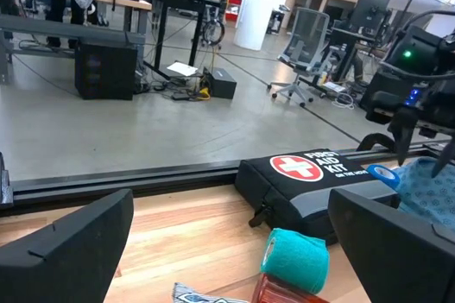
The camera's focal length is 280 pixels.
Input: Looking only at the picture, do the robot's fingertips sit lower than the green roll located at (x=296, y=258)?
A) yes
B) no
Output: B) no
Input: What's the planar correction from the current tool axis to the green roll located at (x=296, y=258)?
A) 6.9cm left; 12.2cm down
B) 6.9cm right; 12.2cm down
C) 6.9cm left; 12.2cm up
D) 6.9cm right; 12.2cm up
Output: B) 6.9cm right; 12.2cm down
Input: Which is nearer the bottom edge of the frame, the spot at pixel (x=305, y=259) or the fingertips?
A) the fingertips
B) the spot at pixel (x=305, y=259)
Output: B) the spot at pixel (x=305, y=259)
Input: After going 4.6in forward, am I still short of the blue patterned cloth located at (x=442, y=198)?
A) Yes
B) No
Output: A) Yes
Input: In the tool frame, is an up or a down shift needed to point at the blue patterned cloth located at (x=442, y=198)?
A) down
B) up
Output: A) down
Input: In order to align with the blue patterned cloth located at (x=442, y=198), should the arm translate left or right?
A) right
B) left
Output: A) right
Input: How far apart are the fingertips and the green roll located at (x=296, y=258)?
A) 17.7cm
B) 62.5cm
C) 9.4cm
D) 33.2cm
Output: A) 17.7cm
